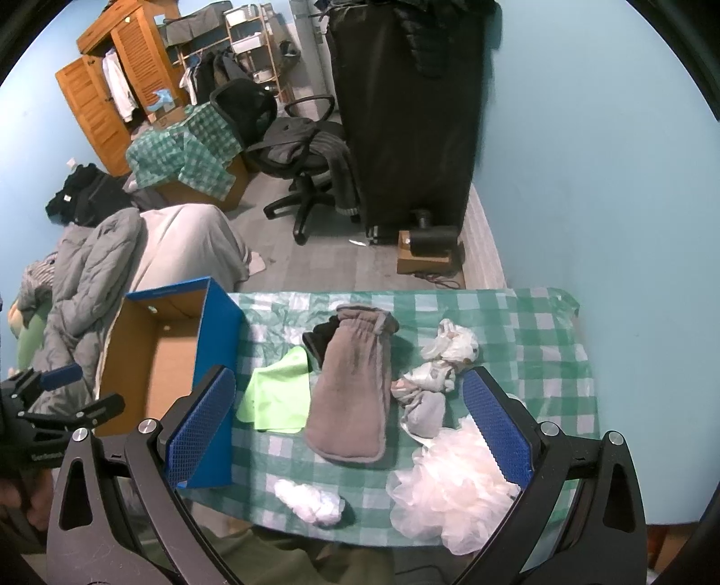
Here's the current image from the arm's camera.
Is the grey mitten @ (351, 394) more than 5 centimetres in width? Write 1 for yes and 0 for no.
1

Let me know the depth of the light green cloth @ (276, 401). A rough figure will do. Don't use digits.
thirty-eight centimetres

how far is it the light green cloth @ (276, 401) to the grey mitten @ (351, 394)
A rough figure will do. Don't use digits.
twelve centimetres

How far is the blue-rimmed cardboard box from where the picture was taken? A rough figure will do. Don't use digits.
forty-seven centimetres

